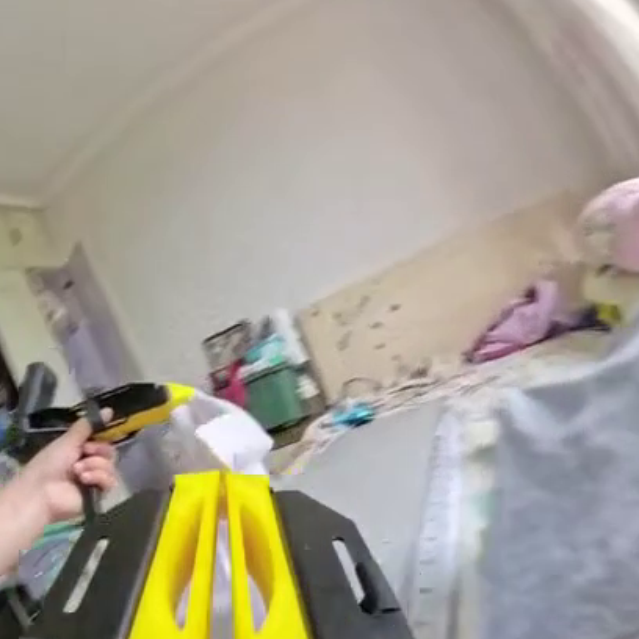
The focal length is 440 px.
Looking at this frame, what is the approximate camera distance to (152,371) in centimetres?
310.0

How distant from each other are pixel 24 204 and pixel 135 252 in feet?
3.735

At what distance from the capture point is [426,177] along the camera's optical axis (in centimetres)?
266.3

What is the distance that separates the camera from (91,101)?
279.6cm

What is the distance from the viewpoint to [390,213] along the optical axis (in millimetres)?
2714

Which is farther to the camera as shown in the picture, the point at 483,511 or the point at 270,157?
the point at 270,157

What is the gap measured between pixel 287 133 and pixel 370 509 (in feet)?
8.623

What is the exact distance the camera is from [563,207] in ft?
8.040

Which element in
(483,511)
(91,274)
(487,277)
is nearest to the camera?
(483,511)

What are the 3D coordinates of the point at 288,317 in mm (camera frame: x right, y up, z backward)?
(-190, 16, -2856)

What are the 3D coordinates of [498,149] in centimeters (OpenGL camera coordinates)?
(105.9, 104.1, -255.6)

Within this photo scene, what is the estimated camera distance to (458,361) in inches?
86.58

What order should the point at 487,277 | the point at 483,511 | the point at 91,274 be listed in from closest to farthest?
the point at 483,511 < the point at 487,277 < the point at 91,274

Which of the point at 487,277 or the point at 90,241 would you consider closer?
the point at 487,277

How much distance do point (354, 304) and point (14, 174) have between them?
105.79 inches

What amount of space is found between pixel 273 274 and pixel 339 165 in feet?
2.645

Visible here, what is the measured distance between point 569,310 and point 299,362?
1538mm

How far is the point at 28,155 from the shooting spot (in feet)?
9.321

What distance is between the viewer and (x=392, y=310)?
104.51 inches

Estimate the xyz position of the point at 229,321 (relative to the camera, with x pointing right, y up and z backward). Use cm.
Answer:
(-59.6, -0.5, -297.1)

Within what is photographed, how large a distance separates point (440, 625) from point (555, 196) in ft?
8.701

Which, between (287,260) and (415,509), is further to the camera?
(287,260)

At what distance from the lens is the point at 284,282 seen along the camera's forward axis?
288.0cm
